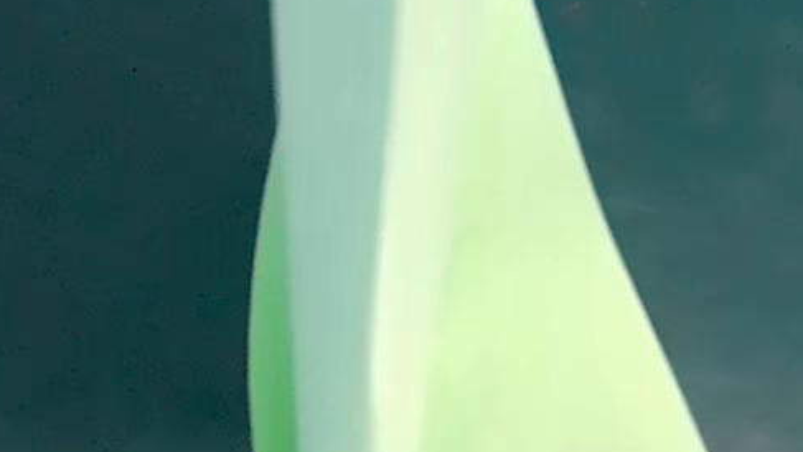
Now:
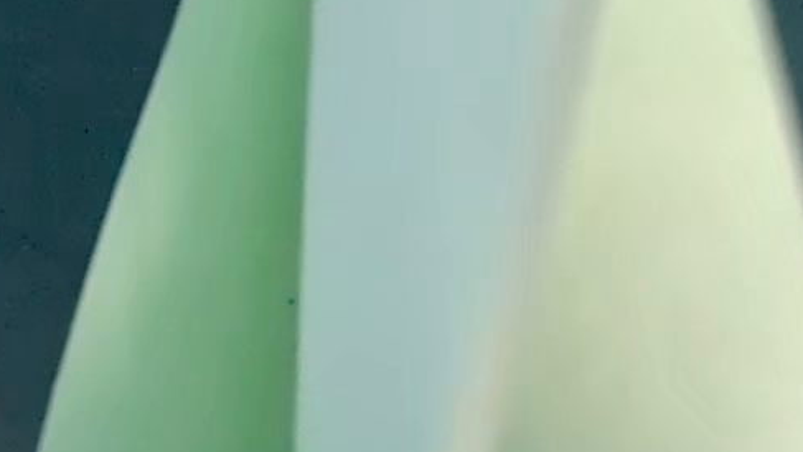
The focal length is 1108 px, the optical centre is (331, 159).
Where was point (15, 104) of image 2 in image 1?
[27, 322]
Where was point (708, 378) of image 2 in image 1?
out of view
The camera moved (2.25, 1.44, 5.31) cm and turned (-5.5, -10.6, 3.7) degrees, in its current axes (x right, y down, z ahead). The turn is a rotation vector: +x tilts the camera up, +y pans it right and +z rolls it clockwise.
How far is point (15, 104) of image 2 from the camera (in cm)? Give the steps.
Match in image 1: (27, 322)
Lens distortion: small, but non-square pixels can throw off triangulation
Depth by eye ~ 12.7 cm
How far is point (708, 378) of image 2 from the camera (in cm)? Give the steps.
Match in image 1: out of view, so can't triangulate
Depth by eye ~ 11.7 cm
